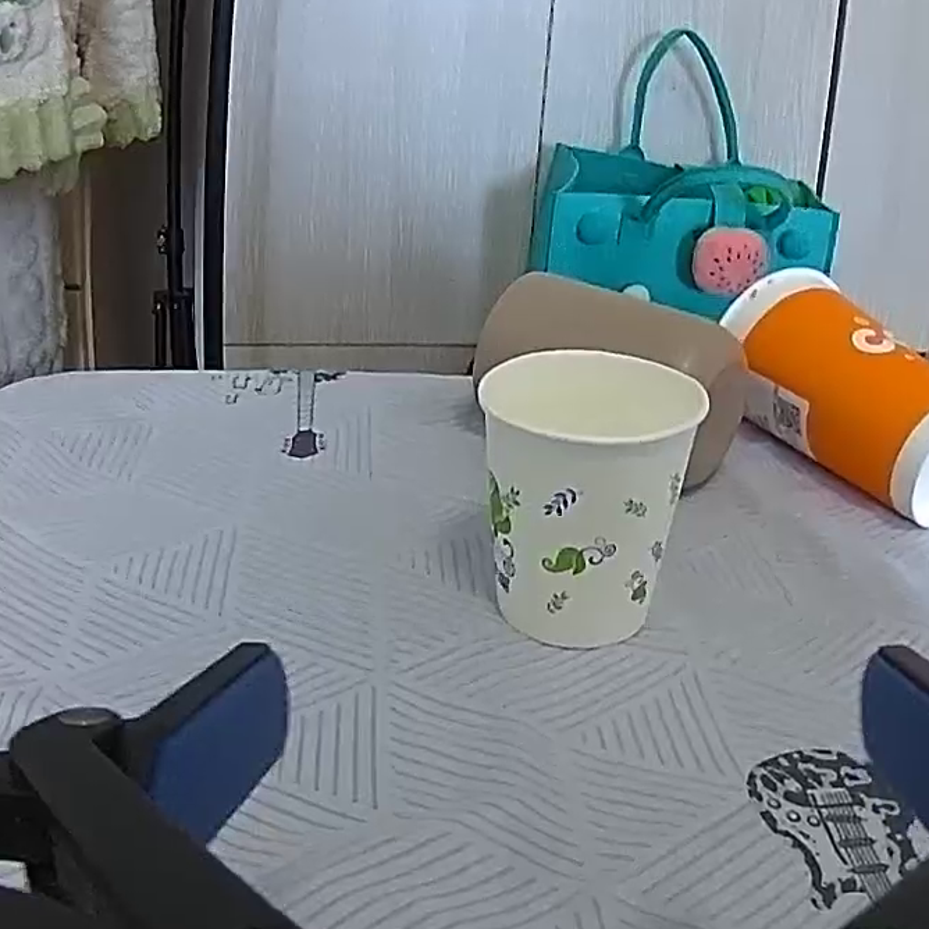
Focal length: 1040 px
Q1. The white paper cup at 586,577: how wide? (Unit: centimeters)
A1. 5.7 cm

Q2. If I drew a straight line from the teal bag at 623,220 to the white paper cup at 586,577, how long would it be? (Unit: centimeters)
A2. 67.8 cm

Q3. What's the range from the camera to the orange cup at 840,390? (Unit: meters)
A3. 0.447 m

